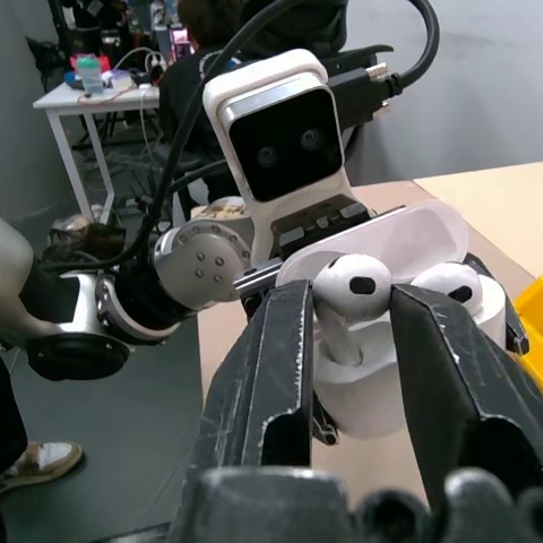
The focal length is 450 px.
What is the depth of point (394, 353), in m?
0.12
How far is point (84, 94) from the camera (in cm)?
162.2
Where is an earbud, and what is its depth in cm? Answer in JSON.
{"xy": [456, 279], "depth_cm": 11.1}
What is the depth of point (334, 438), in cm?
12.9
